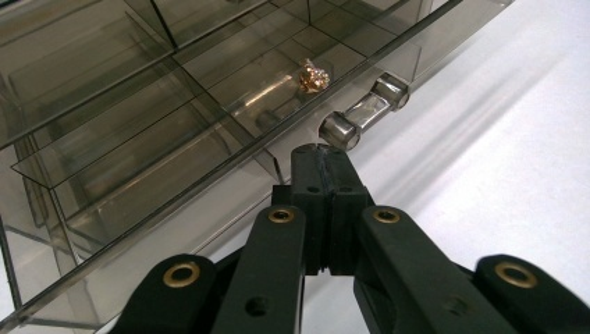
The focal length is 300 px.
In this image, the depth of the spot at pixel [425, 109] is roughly 16.6cm.
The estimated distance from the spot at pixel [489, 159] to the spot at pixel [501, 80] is 5.8cm.
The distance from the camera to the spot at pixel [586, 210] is 12.8cm.
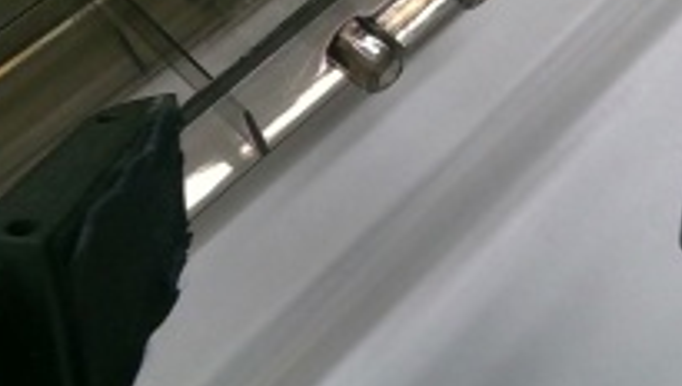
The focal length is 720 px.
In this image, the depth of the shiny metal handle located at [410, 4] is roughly 12.9cm.
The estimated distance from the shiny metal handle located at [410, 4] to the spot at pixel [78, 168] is 7.0cm.
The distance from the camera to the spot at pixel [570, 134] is 16.7cm.
